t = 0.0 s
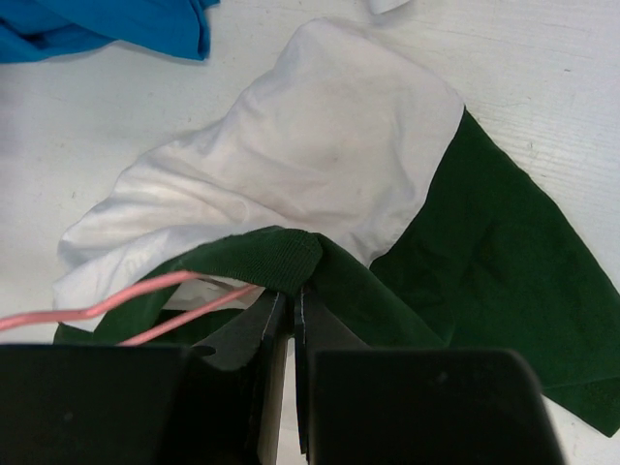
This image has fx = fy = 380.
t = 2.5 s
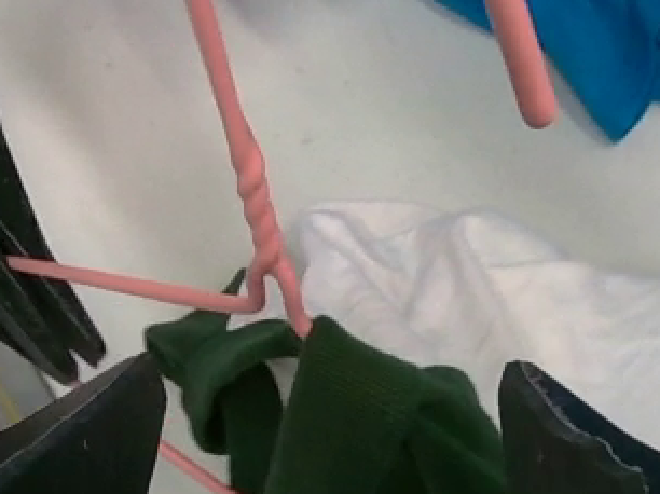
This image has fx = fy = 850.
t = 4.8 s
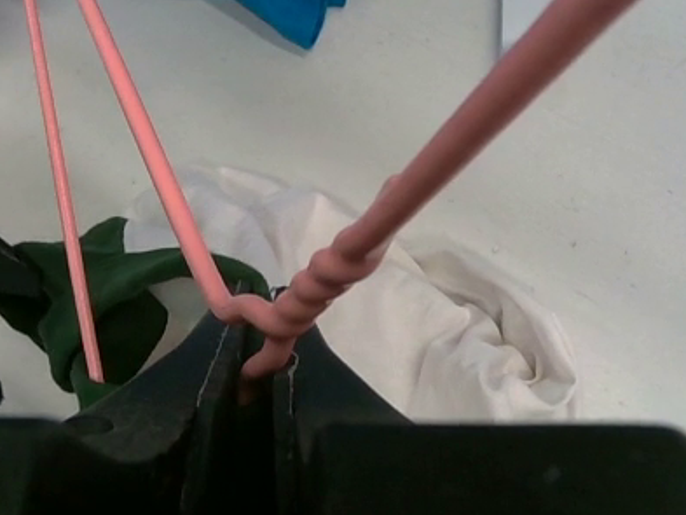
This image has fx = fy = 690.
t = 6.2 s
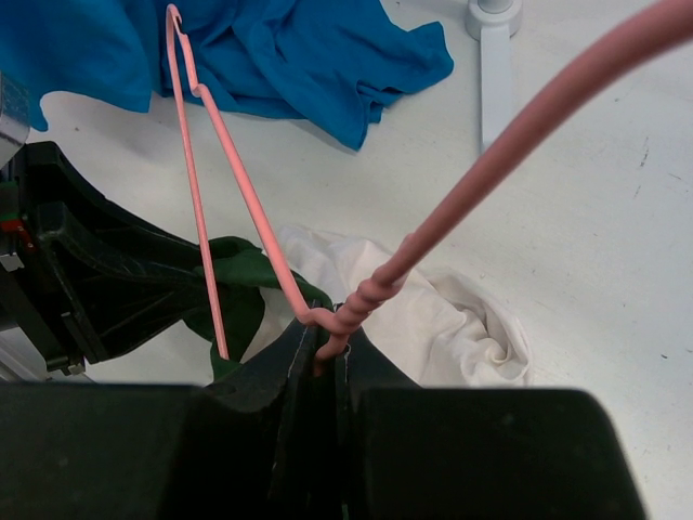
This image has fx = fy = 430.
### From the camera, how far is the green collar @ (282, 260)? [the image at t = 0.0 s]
134 millimetres

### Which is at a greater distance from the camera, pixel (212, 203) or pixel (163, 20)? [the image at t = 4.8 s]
pixel (163, 20)

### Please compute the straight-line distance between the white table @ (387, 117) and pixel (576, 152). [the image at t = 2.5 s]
114 millimetres

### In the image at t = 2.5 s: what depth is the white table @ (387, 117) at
512 millimetres

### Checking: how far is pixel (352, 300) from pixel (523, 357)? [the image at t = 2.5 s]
99 millimetres

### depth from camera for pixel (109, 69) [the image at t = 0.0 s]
313 millimetres

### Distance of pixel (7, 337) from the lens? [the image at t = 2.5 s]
274 millimetres

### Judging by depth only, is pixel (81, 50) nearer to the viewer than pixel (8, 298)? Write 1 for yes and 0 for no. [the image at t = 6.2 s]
0

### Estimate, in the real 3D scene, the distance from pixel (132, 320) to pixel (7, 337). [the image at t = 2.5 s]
216 millimetres

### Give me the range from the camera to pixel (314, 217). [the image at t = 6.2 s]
437 millimetres

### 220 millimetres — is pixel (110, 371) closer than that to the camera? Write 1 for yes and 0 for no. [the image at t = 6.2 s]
0

